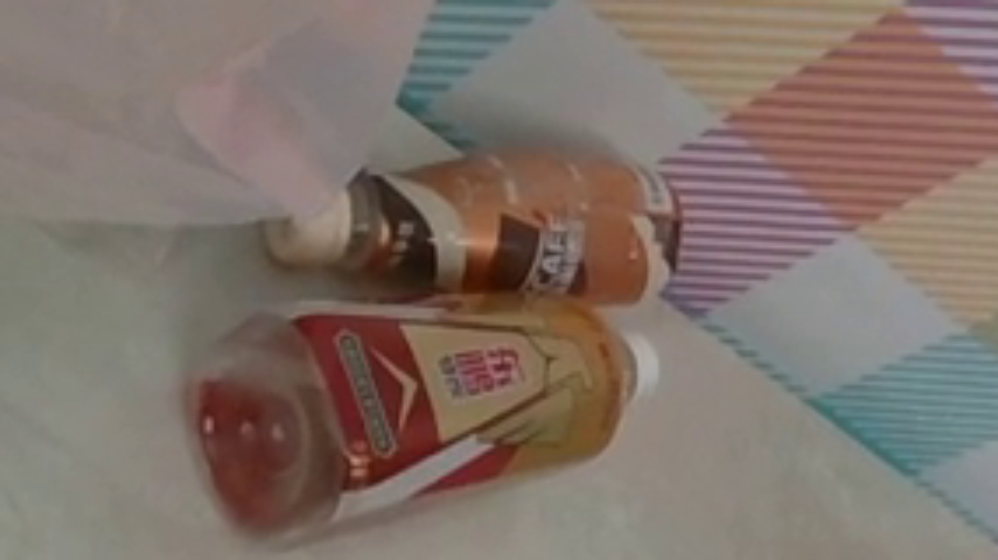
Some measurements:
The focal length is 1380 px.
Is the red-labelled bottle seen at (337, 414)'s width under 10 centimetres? yes
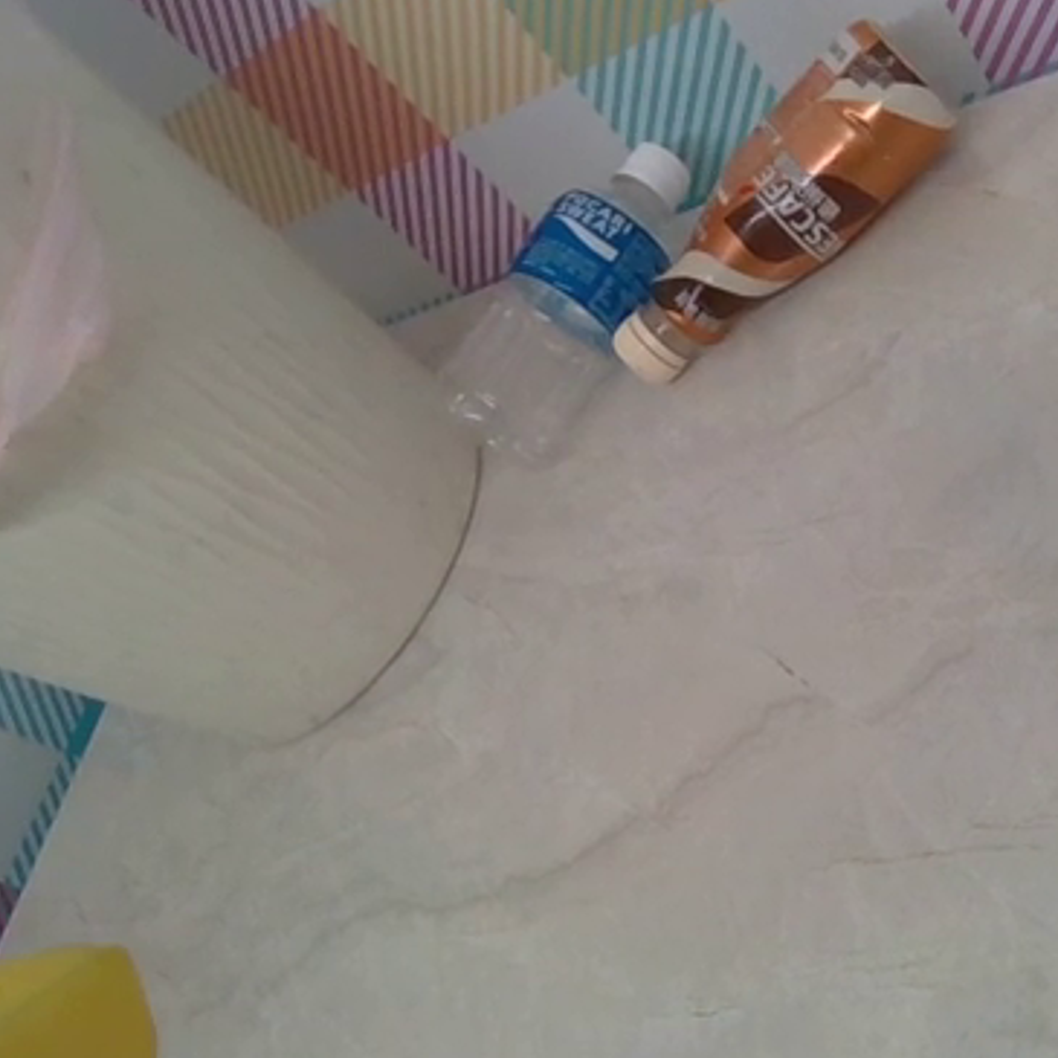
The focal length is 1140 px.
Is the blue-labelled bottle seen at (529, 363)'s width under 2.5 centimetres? no
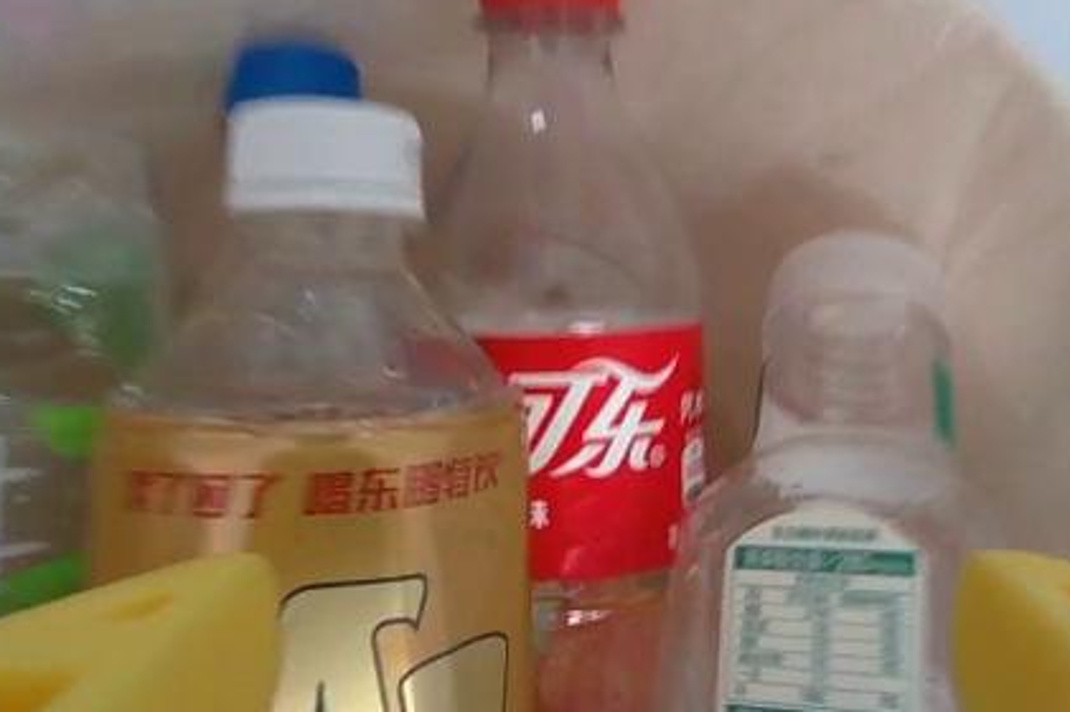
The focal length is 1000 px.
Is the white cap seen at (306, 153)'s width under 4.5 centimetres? yes
